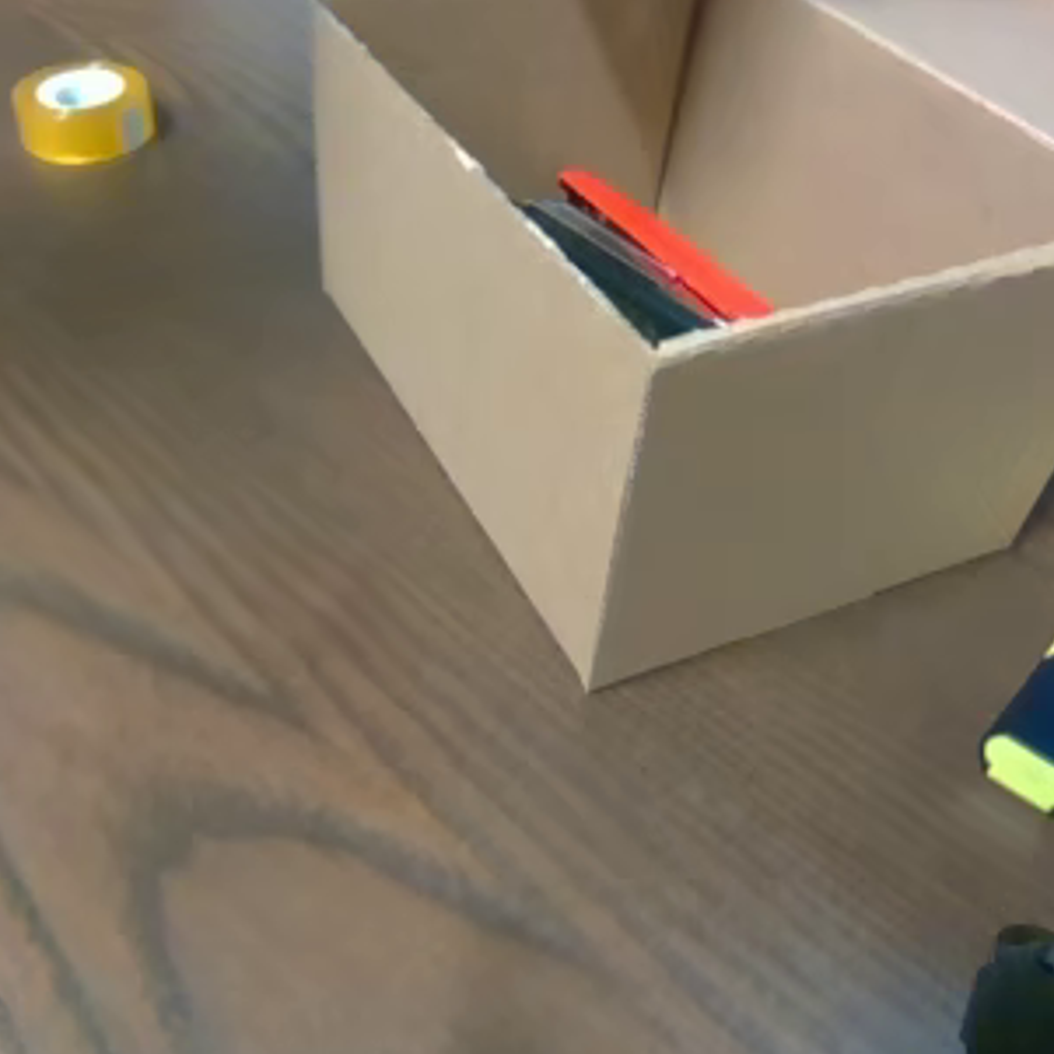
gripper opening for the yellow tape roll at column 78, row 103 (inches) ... 2
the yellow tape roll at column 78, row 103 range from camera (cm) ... 45
